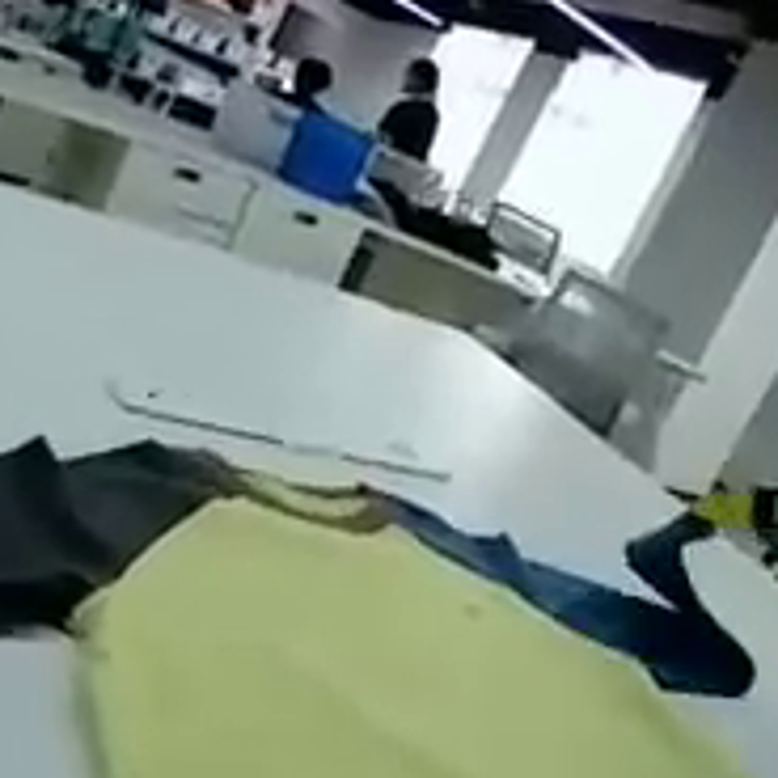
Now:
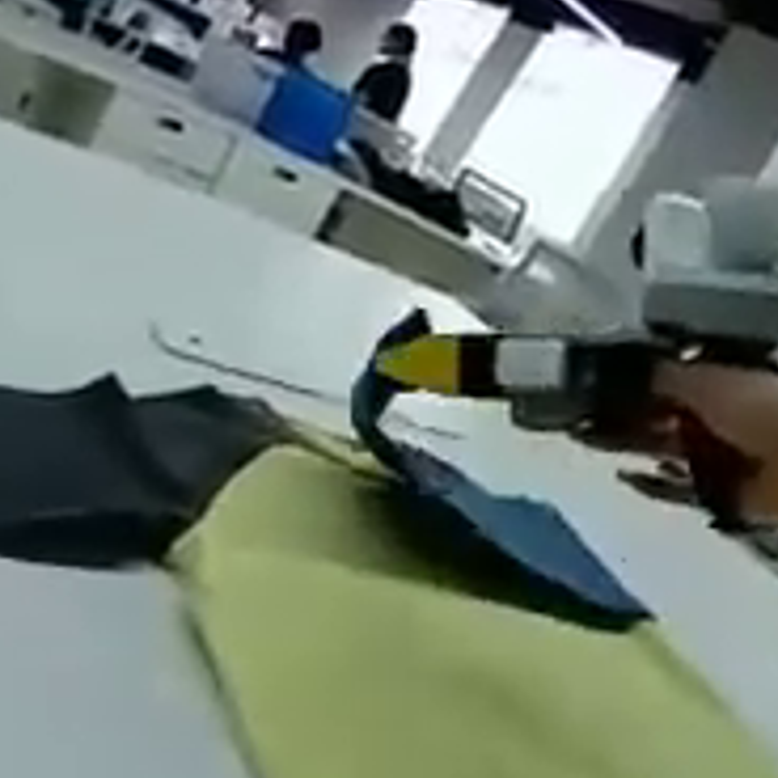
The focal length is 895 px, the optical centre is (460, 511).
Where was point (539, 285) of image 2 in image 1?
[575, 315]
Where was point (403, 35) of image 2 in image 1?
[425, 71]
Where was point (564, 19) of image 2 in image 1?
[588, 45]
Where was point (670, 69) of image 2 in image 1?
[697, 89]
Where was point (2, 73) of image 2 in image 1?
[25, 135]
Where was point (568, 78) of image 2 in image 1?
[597, 105]
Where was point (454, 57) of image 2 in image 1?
[481, 91]
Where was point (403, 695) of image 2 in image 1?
[317, 761]
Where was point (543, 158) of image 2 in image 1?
[575, 187]
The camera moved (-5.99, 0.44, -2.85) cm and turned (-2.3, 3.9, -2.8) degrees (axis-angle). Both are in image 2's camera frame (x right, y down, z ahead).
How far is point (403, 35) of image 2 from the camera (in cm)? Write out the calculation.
Match in image 1: (425, 71)
Lens distortion: too large to triangulate
Depth ≈ 475.6 cm
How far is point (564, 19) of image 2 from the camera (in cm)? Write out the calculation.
Match in image 1: (588, 45)
Lens distortion: too large to triangulate
Depth ≈ 568.7 cm
